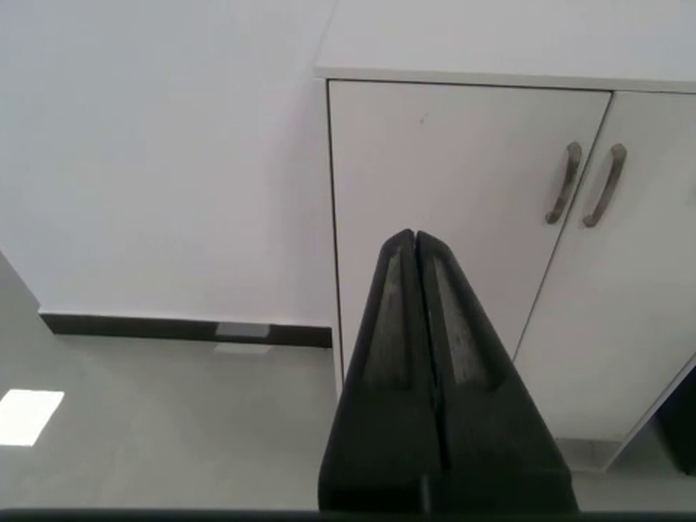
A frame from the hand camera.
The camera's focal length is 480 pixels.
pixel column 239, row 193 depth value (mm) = 791
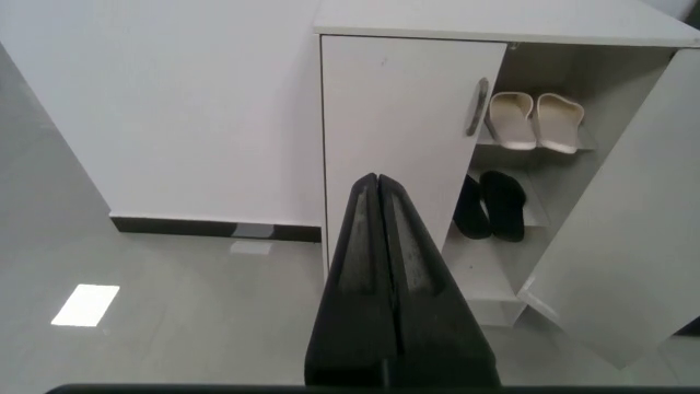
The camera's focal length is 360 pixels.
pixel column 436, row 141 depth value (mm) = 598
